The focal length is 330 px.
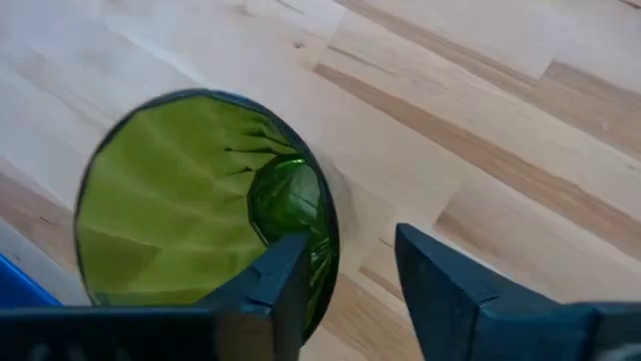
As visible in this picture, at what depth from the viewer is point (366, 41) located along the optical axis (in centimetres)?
19.8

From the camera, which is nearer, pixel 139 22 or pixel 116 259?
pixel 116 259

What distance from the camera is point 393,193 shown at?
197 millimetres

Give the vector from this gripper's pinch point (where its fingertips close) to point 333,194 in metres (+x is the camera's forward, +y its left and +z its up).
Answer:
(0.095, 0.007, 0.010)

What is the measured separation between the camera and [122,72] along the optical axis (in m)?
0.24

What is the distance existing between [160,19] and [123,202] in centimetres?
17.4

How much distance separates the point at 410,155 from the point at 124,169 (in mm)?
146

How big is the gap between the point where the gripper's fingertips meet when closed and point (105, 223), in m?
0.09

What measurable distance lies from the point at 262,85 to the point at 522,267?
191 mm

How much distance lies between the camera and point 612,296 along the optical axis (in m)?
0.17

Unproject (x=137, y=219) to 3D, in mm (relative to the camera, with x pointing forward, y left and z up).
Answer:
(119, 70, -14)

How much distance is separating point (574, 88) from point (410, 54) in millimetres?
90

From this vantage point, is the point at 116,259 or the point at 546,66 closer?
the point at 116,259

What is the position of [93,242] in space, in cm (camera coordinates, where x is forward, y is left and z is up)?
(10.8, 7.8, -2.0)

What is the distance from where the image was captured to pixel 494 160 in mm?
184

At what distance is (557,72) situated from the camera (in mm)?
176

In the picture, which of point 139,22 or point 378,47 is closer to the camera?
point 378,47

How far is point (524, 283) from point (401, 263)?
12.4 cm

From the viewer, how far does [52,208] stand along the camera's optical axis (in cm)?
25.3

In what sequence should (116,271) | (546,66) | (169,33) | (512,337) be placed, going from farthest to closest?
(169,33)
(546,66)
(116,271)
(512,337)

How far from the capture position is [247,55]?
21.5 centimetres

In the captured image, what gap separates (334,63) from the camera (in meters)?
0.20

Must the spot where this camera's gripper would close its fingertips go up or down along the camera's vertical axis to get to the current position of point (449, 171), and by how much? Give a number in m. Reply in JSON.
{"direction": "up", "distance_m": 0.024}

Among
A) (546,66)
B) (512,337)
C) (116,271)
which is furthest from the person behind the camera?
(546,66)

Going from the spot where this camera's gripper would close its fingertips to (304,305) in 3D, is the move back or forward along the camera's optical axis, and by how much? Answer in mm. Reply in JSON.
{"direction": "back", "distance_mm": 23}

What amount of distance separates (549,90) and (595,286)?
109 mm

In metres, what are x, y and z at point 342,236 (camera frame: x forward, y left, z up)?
(0.204, -0.009, -0.034)
